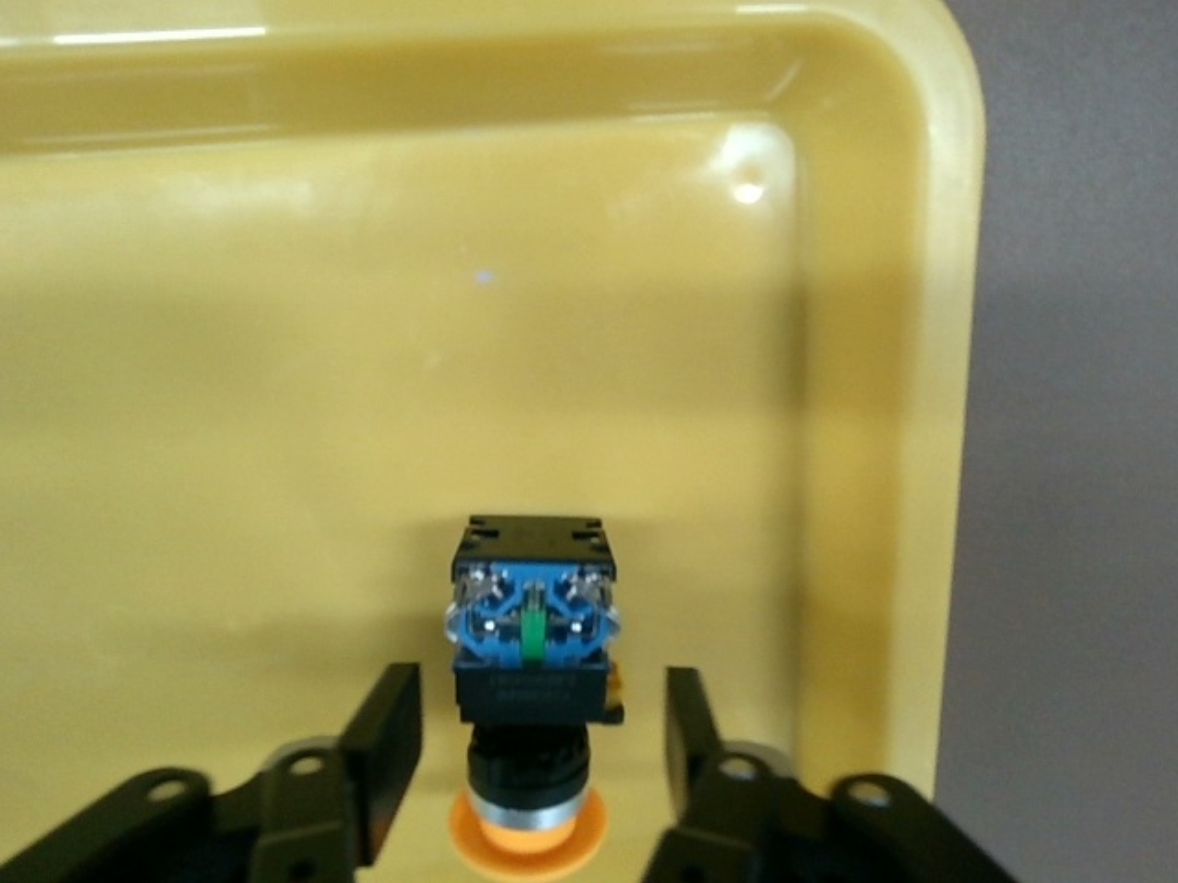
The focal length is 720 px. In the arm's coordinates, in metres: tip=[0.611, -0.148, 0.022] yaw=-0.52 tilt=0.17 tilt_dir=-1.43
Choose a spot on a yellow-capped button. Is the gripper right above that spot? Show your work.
Yellow-capped button: pixel (531, 644)
Spot straight below the gripper: (546, 703)
Error right in the image ≈ -0.002 m
Error up in the image ≈ 0.020 m
Image right, in the arm's axes = (cos(yaw), sin(yaw)) = (cos(-0.52), sin(-0.52)) = (0.868, -0.497)
Image up, in the arm's axes = (-sin(yaw), cos(yaw)) = (0.497, 0.868)
Move = error right × image right + error up × image up = -0.002 × (0.868, -0.497) + 0.020 × (0.497, 0.868) = (0.008, 0.018) m
Goal = tip + move = (0.611, -0.148) + (0.008, 0.018) = (0.619, -0.130) m
Length of the move = √(0.008² + 0.018²) = 0.01970 m
Lined up (within 0.02 m)? 0.01970 < 0.02, so yes
